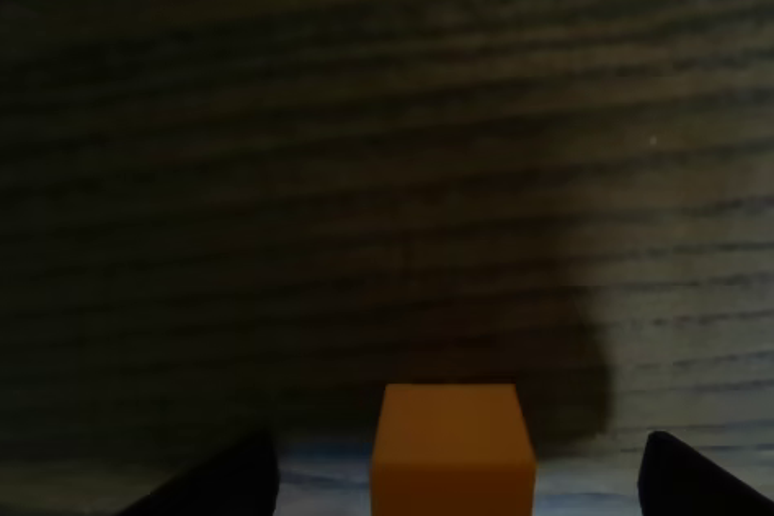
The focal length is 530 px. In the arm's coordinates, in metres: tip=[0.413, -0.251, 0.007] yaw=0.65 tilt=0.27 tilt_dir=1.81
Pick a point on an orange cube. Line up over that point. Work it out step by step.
Orange cube: pixel (451, 459)
Where the gripper would land: (453, 463)
Offset right in the picture ≈ -0.001 m
Offset up in the picture ≈ 0.008 m
Picture right, in the arm's axes = (cos(yaw), sin(yaw)) = (cos(0.65), sin(0.65)) = (0.796, 0.605)
Picture up, in the arm's axes = (-sin(yaw), cos(yaw)) = (-0.605, 0.796)
Move = offset right × picture right + offset up × picture up = -0.001 × (0.796, 0.605) + 0.008 × (-0.605, 0.796) = (-0.006, 0.006) m
New position = tip + move = (0.413, -0.251) + (-0.006, 0.006) = (0.407, -0.245) m
Length of the move = √((-0.006)² + 0.006²) = 0.008 m
Lined up already (within 0.02 m)? 0.008 < 0.02, so yes
